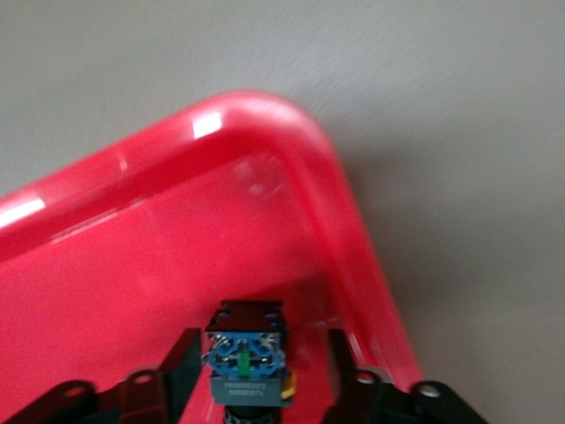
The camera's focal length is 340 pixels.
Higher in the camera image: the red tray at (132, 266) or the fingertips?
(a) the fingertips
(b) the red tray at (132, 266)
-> (b) the red tray at (132, 266)
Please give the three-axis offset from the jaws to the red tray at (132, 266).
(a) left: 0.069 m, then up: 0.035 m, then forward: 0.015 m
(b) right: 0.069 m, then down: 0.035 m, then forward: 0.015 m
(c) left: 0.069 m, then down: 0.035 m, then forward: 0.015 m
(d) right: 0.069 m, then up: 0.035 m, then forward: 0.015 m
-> (a) left: 0.069 m, then up: 0.035 m, then forward: 0.015 m
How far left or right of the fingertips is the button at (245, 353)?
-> Left: 0.007 m.
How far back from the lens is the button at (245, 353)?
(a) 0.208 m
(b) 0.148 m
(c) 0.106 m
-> (b) 0.148 m
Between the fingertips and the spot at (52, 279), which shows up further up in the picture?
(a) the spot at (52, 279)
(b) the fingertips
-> (a) the spot at (52, 279)
